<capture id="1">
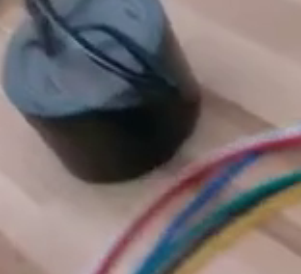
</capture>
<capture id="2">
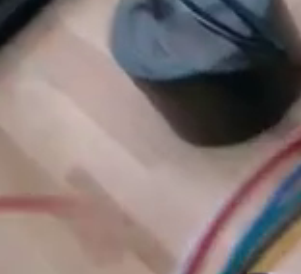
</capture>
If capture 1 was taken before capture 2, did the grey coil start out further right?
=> No
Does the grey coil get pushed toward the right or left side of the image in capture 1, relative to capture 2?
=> Left
